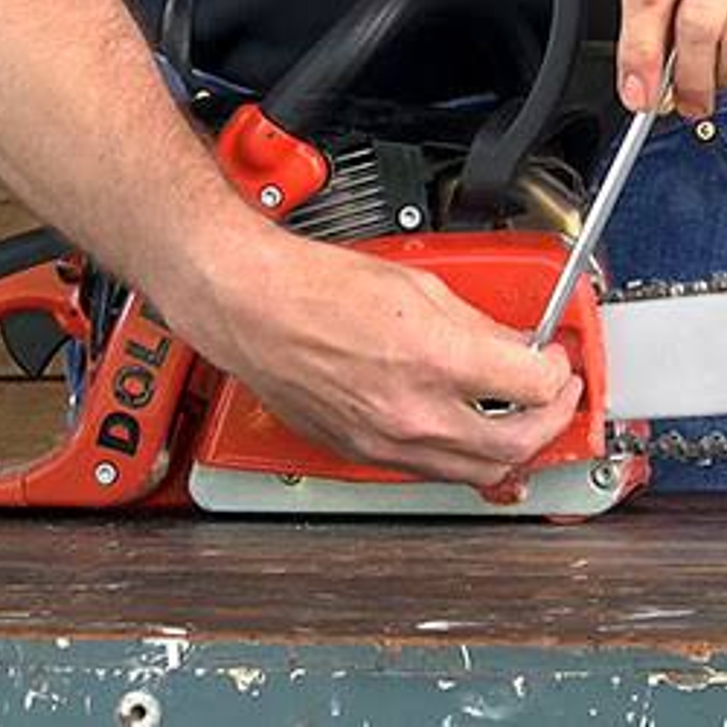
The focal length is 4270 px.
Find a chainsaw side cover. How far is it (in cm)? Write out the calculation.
Pixel: (478, 283)
Edges: (196, 460), (591, 289)
Size in the image = sqrt((591 - 196)**2 + (460 - 289)**2) = 430 px
True size ~ 20.3 cm
Distance = focal length * true size / size in the image = 4270 * 20.3 / 430 = 201.6 cm
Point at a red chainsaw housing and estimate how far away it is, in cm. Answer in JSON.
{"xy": [178, 391], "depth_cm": 212.0}
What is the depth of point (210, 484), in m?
2.090
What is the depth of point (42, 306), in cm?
221.1
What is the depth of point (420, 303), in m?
1.927
